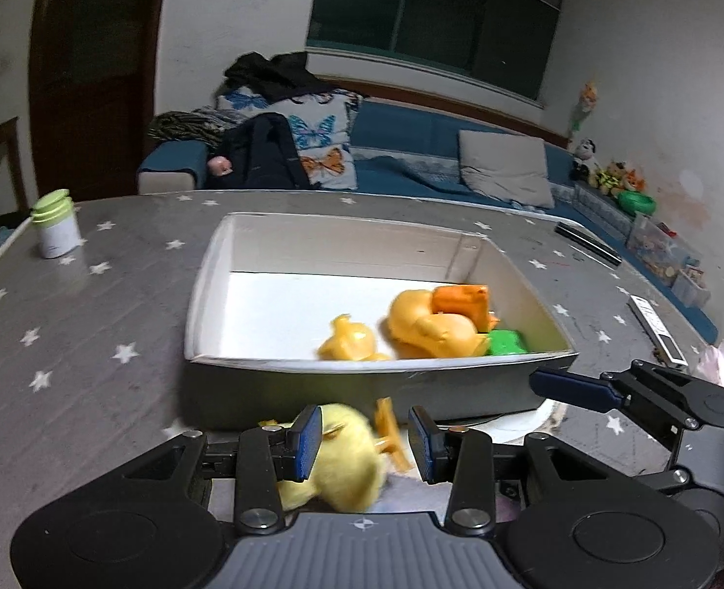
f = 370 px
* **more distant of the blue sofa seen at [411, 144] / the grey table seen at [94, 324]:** the blue sofa
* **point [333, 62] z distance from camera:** 2.0 meters
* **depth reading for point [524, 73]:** 2.5 meters
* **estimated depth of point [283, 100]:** 1.4 meters
